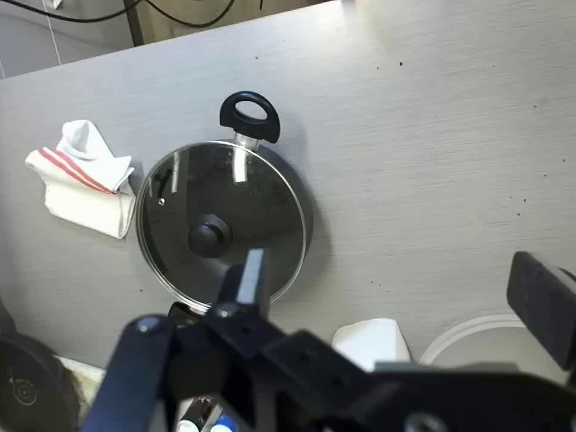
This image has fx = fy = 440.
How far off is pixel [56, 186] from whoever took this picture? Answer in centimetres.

76.1

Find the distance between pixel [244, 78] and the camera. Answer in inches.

25.6

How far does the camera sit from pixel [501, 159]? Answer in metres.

0.587

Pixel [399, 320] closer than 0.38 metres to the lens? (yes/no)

No.

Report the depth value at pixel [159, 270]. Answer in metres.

0.645

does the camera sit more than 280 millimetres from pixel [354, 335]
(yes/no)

Yes.

